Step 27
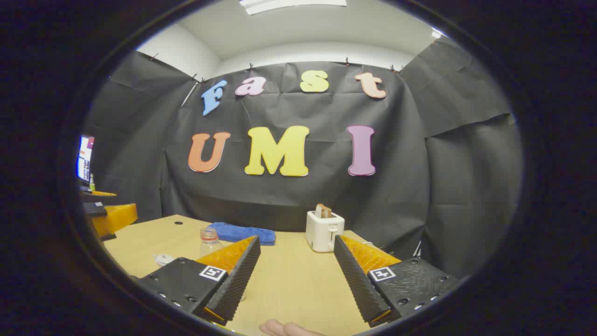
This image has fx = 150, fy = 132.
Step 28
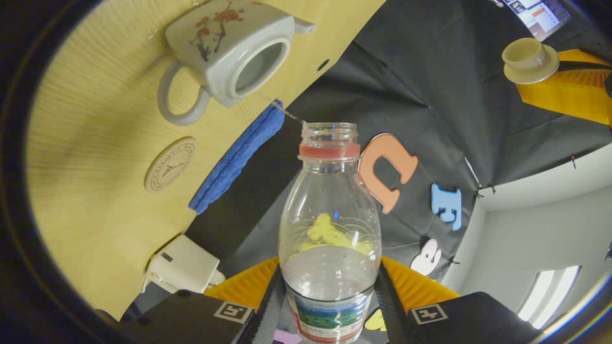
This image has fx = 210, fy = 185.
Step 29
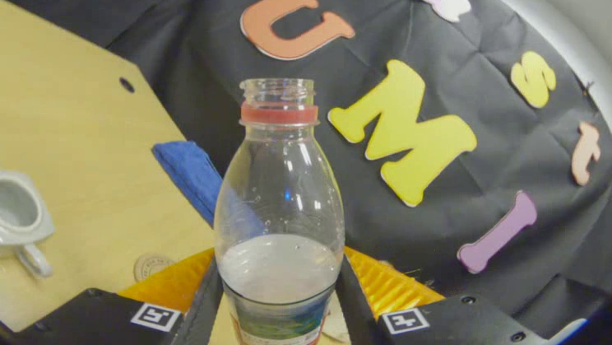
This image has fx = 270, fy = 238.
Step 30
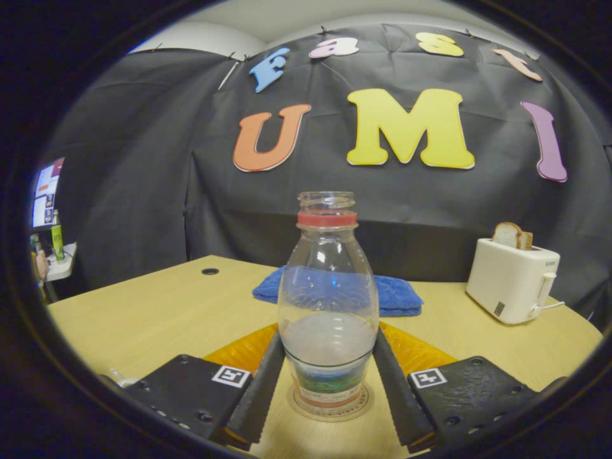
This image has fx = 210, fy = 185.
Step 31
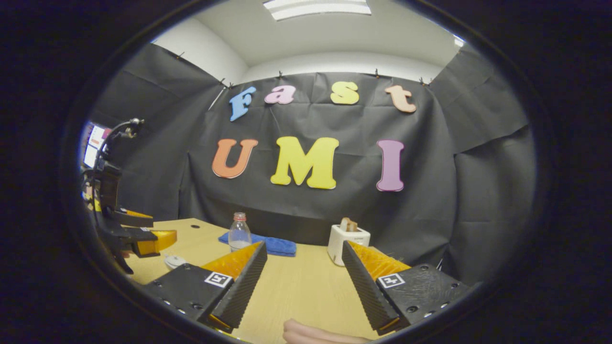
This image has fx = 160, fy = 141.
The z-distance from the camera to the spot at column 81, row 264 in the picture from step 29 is 195 mm.
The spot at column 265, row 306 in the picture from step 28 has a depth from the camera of 80 mm.
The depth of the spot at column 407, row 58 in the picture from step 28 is 742 mm.
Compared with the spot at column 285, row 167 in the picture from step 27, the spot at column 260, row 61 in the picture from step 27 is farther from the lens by 276 mm.
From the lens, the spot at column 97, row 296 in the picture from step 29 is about 68 mm away.
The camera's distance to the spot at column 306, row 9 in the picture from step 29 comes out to 720 mm.
